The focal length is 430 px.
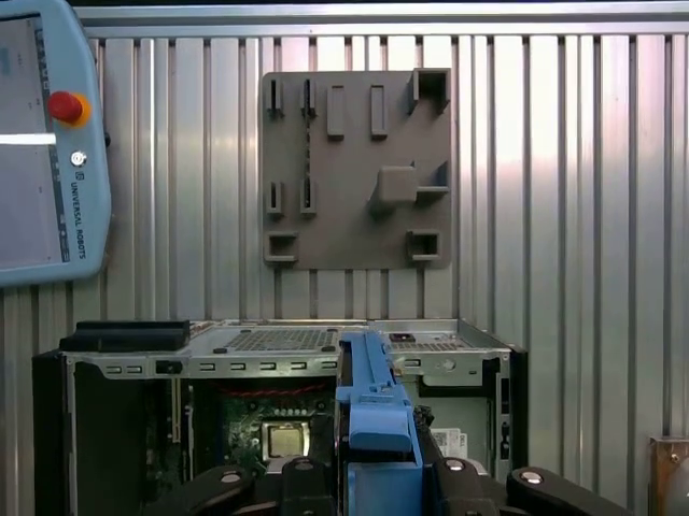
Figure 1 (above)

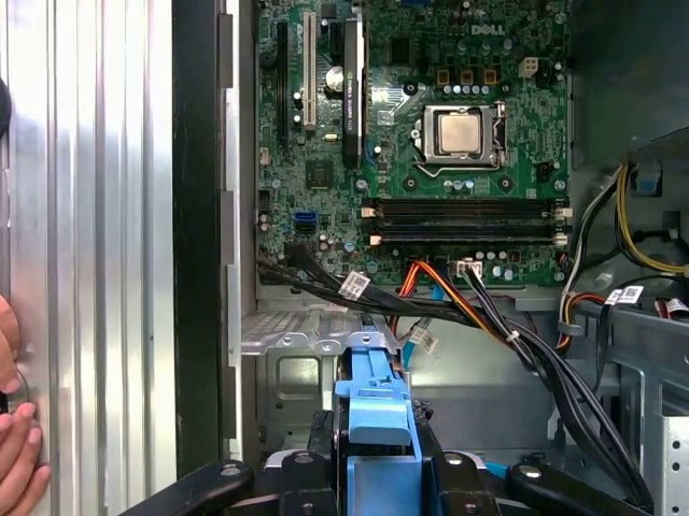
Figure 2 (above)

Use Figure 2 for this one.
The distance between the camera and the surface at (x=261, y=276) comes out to 0.32 m.
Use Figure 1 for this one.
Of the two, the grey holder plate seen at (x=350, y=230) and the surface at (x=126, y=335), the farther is the grey holder plate seen at (x=350, y=230).
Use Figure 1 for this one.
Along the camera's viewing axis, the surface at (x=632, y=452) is 0.47 m out.
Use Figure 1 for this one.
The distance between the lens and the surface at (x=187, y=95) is 0.47 m.
